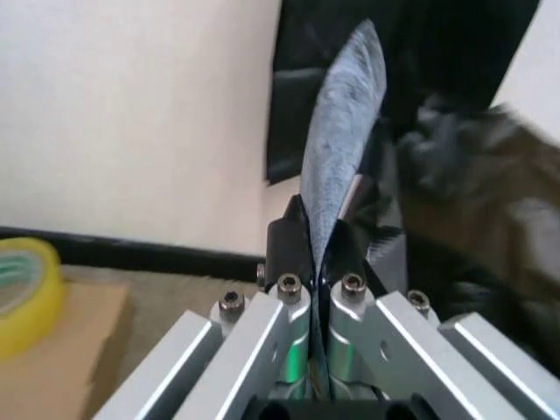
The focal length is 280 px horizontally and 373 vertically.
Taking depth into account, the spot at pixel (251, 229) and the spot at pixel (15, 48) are thirty-seven centimetres apart.
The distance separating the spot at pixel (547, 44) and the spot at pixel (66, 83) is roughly sixty-nine centimetres.
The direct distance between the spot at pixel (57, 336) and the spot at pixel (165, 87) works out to twenty-nine centimetres.
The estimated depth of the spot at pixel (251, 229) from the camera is fifty-two centimetres.
